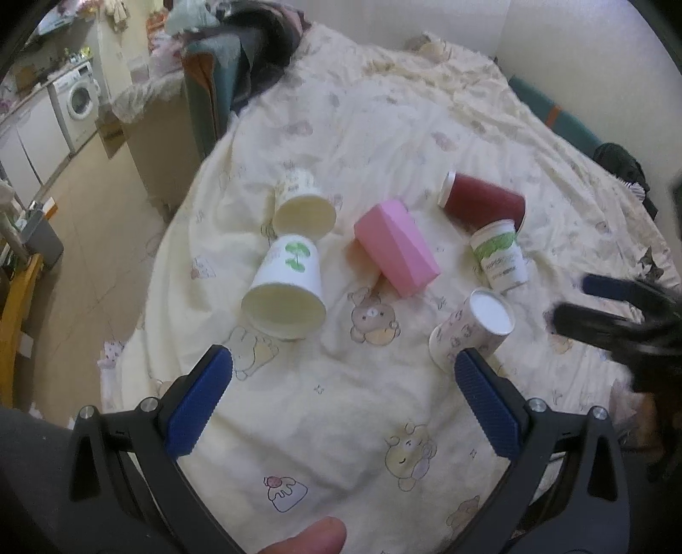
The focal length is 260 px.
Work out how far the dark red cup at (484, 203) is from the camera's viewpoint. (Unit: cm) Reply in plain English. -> Looks like 32.4 cm.
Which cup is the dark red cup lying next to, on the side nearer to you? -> The dark red cup is next to the white cup with a green band.
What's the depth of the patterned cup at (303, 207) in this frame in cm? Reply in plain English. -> 26.6 cm, roughly.
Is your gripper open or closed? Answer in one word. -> Open
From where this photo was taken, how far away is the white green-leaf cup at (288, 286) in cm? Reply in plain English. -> About 19.3 cm from the camera.
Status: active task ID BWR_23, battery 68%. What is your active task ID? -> BWR_23
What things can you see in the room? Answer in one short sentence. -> I can see several cups on a bed with a printed sheet, a washing machine, white cabinets, a cardboard box and a grey bin.
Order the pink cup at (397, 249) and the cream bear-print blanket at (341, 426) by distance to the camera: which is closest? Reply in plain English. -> Should be the cream bear-print blanket.
